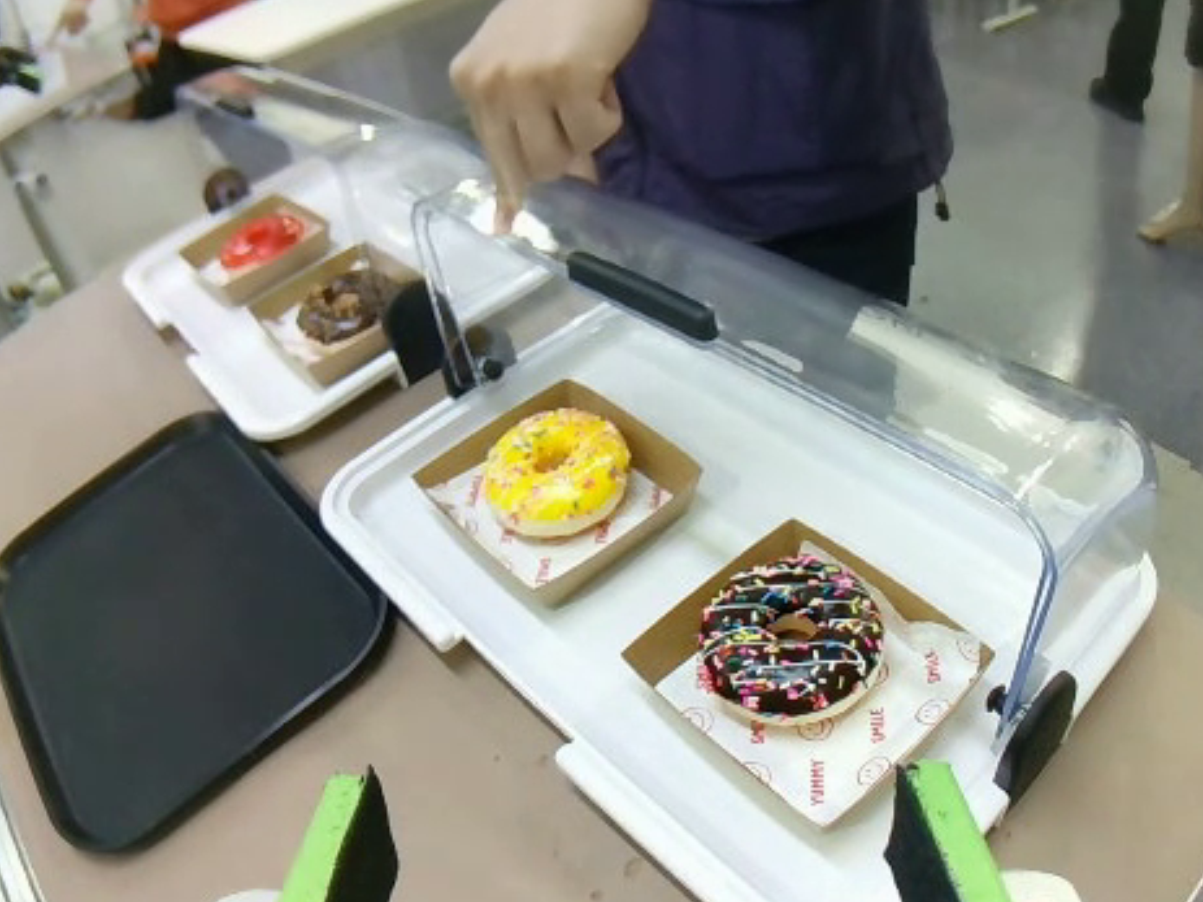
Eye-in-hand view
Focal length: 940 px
The true width of the sprinkled chocolate donut @ (793, 630) is 8.9 cm.
As the crow flies, the white paper liner @ (822, 765) to the black tray @ (175, 614) is 43.4 cm.
The yellow donut @ (557, 474) measures 8.9 cm across.
Looking at the sprinkled chocolate donut @ (793, 630) and the square brown cardboard holder @ (661, 461), the one further back is the square brown cardboard holder.
